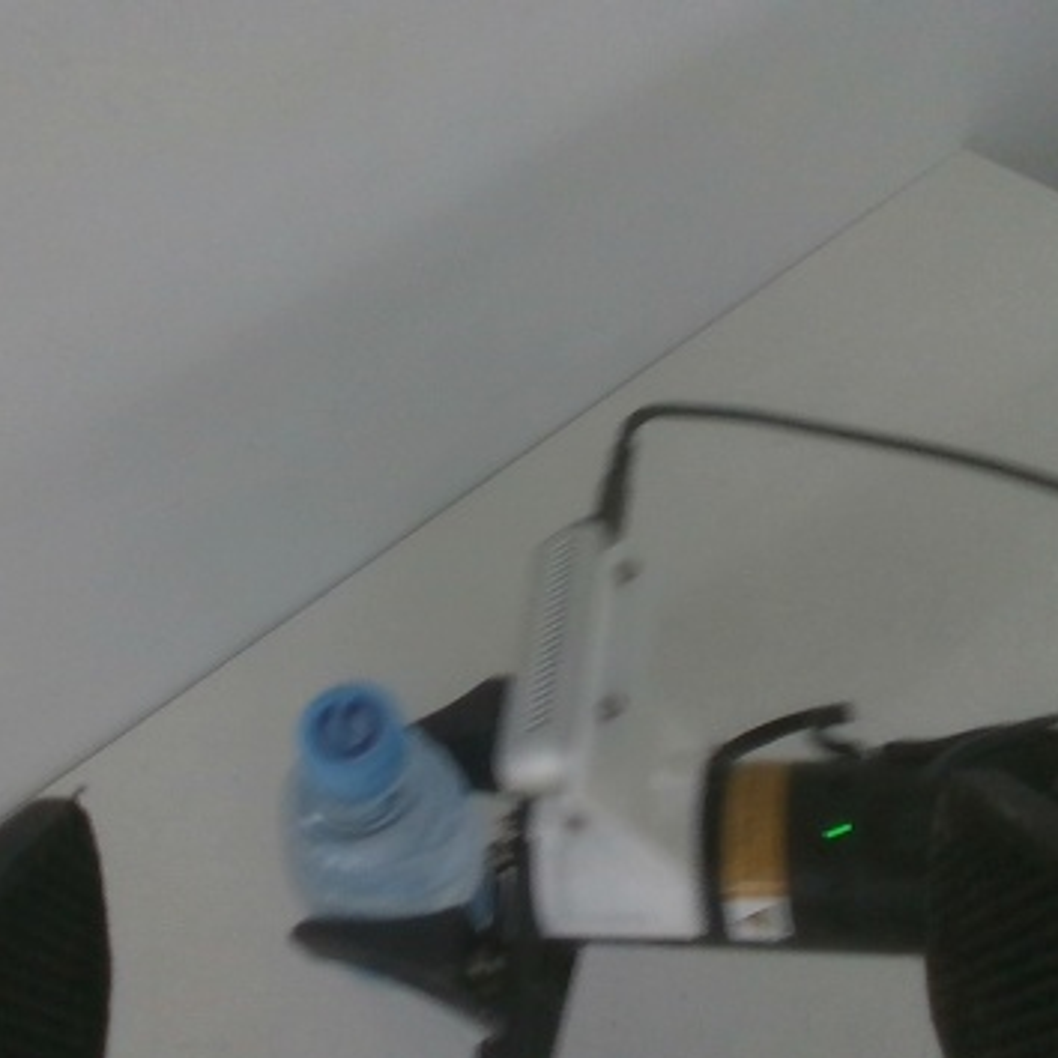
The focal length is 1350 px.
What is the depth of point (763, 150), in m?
0.73
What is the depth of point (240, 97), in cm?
50.3
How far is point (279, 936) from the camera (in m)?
0.59
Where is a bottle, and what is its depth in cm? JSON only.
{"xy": [384, 820], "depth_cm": 41.4}
